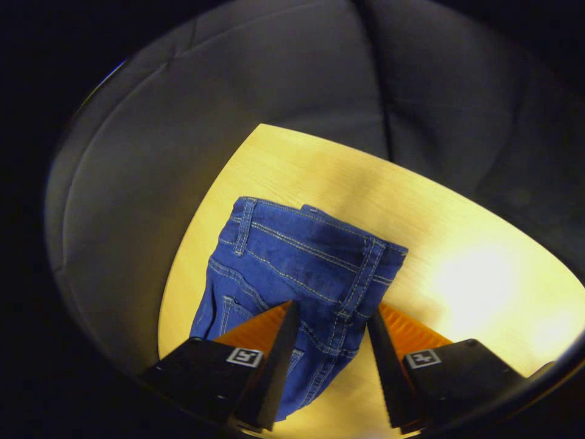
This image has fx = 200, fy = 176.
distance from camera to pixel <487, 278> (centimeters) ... 9.2
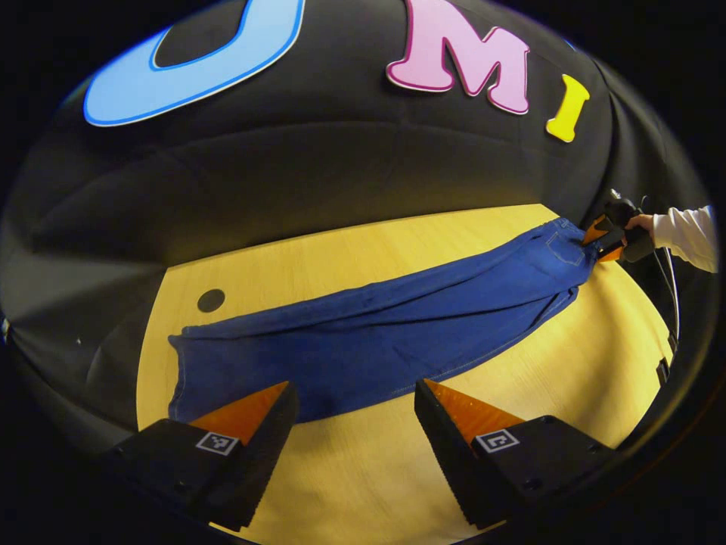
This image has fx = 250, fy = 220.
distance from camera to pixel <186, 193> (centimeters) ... 26.1
